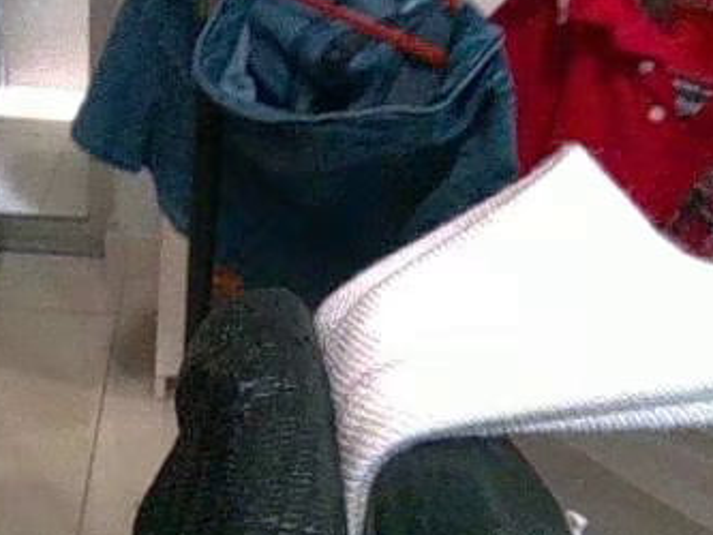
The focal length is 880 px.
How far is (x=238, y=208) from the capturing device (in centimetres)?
73.8

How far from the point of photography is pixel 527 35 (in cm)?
76.7

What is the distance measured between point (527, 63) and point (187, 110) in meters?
0.295

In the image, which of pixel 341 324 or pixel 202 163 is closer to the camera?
pixel 341 324

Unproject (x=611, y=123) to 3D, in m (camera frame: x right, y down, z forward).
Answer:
(0.206, -0.118, 0.742)

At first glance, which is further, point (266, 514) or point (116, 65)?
point (116, 65)

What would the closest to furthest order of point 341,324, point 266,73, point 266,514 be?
point 266,514 < point 341,324 < point 266,73

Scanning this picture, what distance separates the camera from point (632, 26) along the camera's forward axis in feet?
2.345

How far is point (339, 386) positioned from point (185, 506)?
1.7 centimetres

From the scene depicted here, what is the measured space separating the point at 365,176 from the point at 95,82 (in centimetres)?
28.1

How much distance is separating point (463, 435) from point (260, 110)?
20.79 inches

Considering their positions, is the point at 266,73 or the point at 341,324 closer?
the point at 341,324

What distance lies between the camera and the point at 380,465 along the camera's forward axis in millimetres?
68

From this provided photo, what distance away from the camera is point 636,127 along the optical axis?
0.735m

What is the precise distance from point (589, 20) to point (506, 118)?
0.192m

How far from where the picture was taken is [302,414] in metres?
0.067

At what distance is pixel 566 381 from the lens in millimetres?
73

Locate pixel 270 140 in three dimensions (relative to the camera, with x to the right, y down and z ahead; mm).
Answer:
(-58, -87, 596)

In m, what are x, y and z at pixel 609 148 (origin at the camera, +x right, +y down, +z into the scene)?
(0.206, -0.098, 0.749)

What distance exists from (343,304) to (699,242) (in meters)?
0.702

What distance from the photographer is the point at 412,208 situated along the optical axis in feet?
2.107

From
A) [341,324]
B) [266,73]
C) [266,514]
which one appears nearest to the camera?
[266,514]

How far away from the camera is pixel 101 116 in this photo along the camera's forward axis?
2.431 ft
